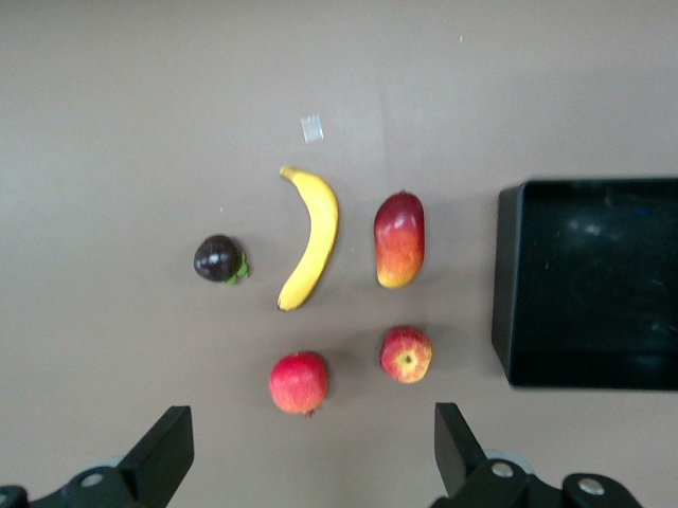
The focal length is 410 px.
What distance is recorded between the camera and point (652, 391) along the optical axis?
45.3 centimetres

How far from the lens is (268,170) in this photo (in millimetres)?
543

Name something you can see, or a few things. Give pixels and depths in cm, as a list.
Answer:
- small pale scrap (311,128): 53.0 cm

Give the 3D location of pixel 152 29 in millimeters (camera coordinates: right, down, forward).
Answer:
(-244, -295, 522)

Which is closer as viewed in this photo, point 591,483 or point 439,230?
point 591,483

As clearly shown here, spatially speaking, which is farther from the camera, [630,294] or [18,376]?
[18,376]

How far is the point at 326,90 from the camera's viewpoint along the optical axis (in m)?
0.522

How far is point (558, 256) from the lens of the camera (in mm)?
539

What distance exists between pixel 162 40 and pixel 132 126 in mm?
116

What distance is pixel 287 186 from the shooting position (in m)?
0.545

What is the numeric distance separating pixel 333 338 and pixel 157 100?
0.397 metres

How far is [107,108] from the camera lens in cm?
54.2

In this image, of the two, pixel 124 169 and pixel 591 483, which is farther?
pixel 124 169

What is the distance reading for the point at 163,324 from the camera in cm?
58.8

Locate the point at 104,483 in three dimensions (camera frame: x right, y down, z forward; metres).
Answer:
(-0.059, 0.056, 0.101)

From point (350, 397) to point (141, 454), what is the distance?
49.8 centimetres

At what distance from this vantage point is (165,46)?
52.4cm

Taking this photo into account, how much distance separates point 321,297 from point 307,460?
253mm
